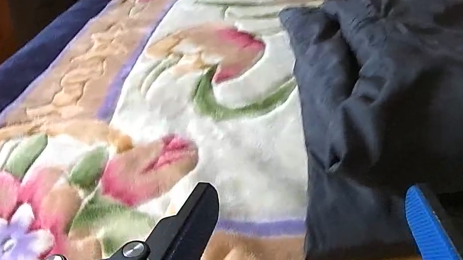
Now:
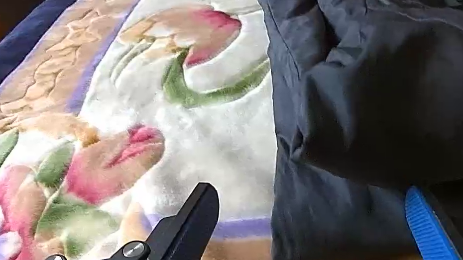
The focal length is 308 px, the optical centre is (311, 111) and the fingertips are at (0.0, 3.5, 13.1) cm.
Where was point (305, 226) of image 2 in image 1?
[334, 226]
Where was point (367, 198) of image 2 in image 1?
[388, 200]
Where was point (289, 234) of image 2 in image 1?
[320, 232]
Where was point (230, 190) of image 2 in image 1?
[262, 195]
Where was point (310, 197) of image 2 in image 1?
[339, 201]
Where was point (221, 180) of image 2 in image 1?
[254, 186]
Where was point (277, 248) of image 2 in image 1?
[310, 244]
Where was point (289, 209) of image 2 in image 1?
[321, 211]
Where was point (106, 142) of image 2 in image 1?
[141, 149]
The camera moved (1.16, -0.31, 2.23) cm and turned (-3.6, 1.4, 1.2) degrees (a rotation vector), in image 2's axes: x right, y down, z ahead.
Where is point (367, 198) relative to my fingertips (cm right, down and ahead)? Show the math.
In image 1: (388, 200)
Lens distortion: too large to triangulate
Estimated depth ≈ 12.7 cm
Right of the camera = (x − centre x) × depth / focal length = (367 − 311) × 12.7 / 308 = 2.3 cm
Down from the camera = (y − centre y) × depth / focal length = (198 − 111) × 12.7 / 308 = 3.6 cm
Offset = (right, down, depth) − fingertips = (2.3, 3.6, 12.7) − (0.0, 3.5, 13.1) = (2.3, 0.1, -0.4) cm
Between the fingers? maybe
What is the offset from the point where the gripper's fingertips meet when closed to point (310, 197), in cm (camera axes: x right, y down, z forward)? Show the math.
In image 1: (339, 201)
Lens distortion: small
Corrected for the turn = (339, 201) rotated by (3.6, -1.4, -1.2) degrees = (333, 180)
Parallax in x = 333 − 310 = 23 px
Pixels from centre = 333 − 311 = 22 px
Depth = (focal length × move right − pixels from centre × move ahead) / parallax = (308 × 1.16 − 22 × 2.23) / 23 = (357.28 − 49.06) / 23 = 308.22 / 23 = 13.4 cm
Right of the camera = (x − centre x) × depth / focal length = (310 − 311) × 13.4 / 308 = 0.0 cm
Down from the camera = (y − centre y) × depth / focal length = (197 − 111) × 13.4 / 308 = 3.7 cm
Offset = (right, down, depth) − fingertips = (0.0, 3.7, 13.4) − (0.0, 3.5, 13.1) = (0.0, 0.2, 0.3) cm
Between the fingers? yes
